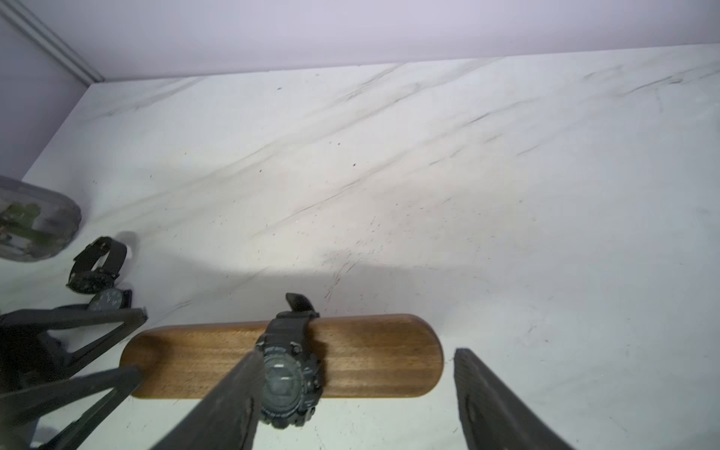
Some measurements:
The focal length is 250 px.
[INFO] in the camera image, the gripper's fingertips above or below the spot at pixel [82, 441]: Above
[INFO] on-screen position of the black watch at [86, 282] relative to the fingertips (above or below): Above
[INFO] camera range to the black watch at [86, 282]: 31.9 cm
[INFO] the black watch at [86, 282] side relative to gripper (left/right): Left
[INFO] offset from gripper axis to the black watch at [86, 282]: 34.3 cm left, 12.1 cm down
